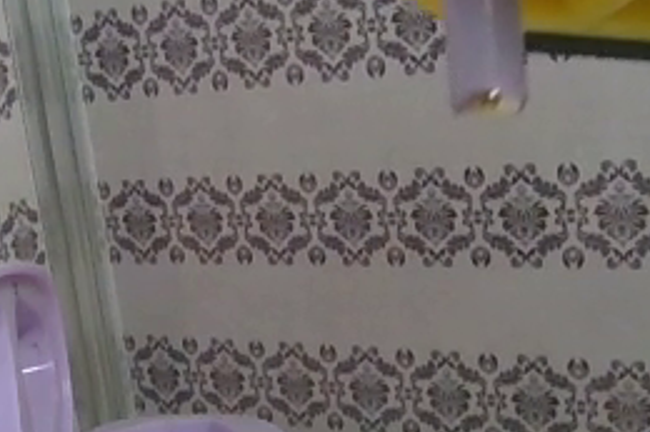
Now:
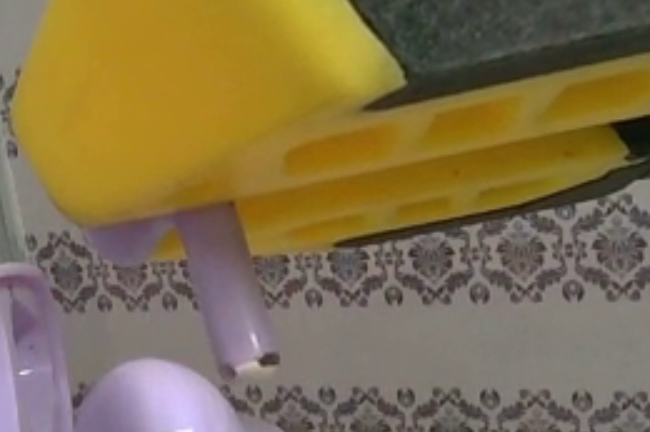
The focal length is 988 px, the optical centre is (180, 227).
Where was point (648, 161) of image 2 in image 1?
moved
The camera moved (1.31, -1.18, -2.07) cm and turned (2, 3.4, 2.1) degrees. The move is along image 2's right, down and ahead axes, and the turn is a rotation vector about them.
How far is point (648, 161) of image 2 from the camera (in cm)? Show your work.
Same point in image 1: it moved, so can't triangulate
Depth by eye: about 11.3 cm
